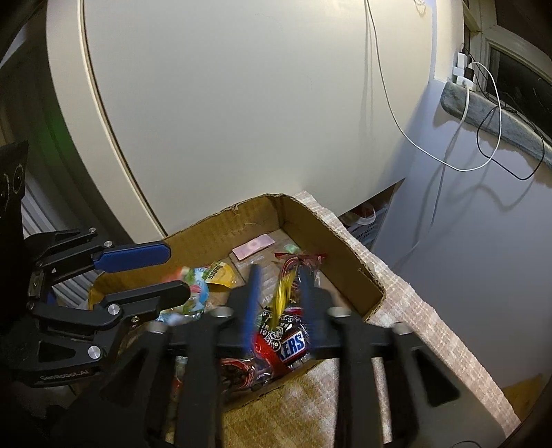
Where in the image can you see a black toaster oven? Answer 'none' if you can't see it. none
is the spot at pixel (338, 71) more distant from the lens than the spot at pixel (378, 248)
Answer yes or no. No.
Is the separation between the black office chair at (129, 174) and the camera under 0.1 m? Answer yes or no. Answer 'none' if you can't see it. none
is there a cardboard box here
Answer yes or no. Yes.
depth check: the spot at pixel (365, 52) beyond the spot at pixel (118, 94)? Answer yes or no. Yes.
